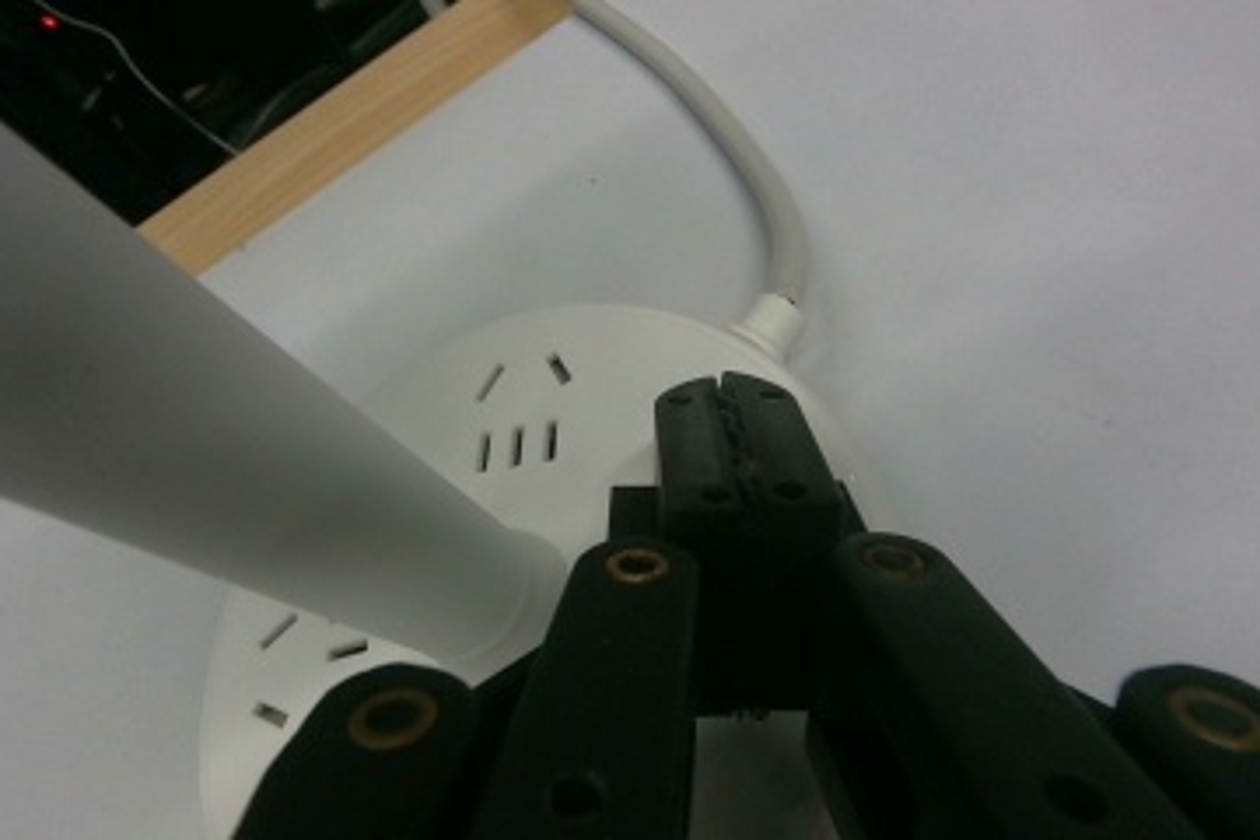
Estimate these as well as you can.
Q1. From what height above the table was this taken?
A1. 5.2 in

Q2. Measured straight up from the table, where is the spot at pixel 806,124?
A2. 0.0 in

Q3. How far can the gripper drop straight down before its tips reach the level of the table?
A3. 1.3 in

